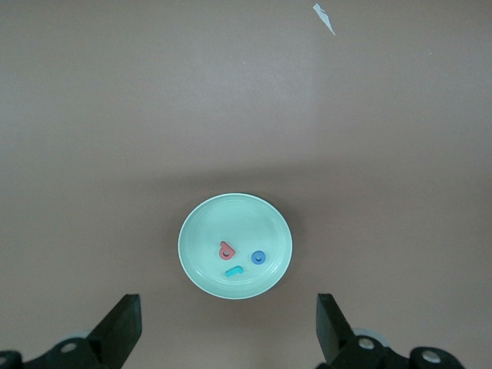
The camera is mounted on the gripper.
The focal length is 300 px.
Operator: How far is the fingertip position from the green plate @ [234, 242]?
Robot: The gap from the gripper tips to the green plate is around 37.6 centimetres.
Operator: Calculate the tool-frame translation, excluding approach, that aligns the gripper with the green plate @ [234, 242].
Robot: To line the gripper up with the green plate @ [234, 242] in its own frame, it should move 1.5 centimetres to the left and 6.9 centimetres down.
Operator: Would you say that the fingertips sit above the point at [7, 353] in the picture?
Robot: Yes.
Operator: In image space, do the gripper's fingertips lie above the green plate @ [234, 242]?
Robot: No.
